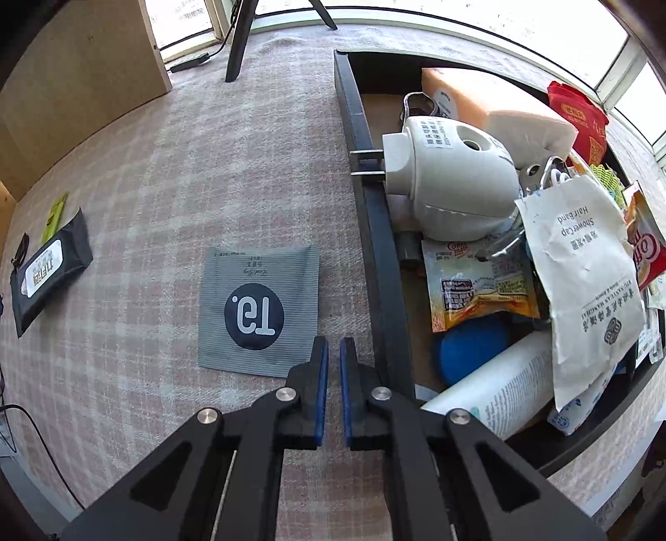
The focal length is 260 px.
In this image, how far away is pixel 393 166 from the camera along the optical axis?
0.303 ft

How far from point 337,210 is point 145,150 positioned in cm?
21.4

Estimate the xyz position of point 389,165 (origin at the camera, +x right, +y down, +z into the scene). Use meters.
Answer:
(0.022, -0.044, 0.093)

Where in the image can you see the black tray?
[375,233]

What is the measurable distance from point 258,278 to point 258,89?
0.637ft

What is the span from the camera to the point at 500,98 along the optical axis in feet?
0.339

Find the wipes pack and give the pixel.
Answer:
(50, 271)

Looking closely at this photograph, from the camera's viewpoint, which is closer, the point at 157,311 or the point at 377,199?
the point at 377,199

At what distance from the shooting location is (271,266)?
14.4 cm

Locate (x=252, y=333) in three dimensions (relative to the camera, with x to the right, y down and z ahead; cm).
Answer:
(-4.5, 3.1, 13.5)

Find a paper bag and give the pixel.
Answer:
(583, 282)

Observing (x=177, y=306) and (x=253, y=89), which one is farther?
(x=253, y=89)

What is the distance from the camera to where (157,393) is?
0.127 meters

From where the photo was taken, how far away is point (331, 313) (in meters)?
0.137

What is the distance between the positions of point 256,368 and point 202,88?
0.297 metres

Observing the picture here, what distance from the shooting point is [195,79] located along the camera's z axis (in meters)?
0.215

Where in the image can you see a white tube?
[500,383]

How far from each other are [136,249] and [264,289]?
0.115 meters

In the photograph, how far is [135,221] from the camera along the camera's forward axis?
0.161 metres

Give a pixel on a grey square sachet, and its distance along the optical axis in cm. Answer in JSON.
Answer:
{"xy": [258, 307], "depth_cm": 13.8}

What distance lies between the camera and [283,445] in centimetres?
6.6

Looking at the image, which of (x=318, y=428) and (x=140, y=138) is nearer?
(x=318, y=428)
